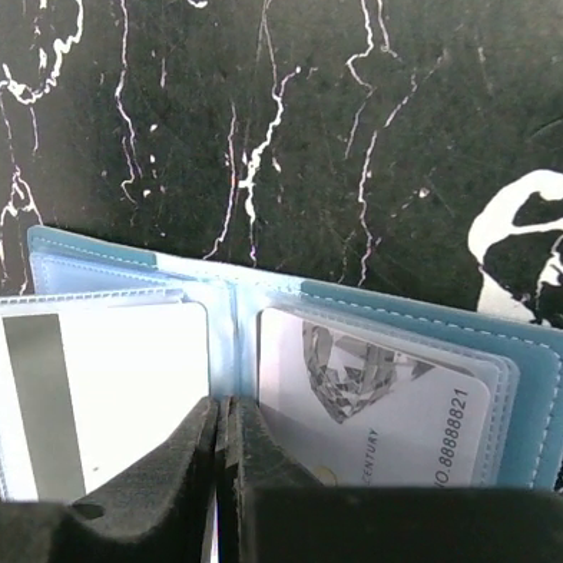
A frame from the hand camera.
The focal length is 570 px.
the card at 367,411 lateral side: Right.
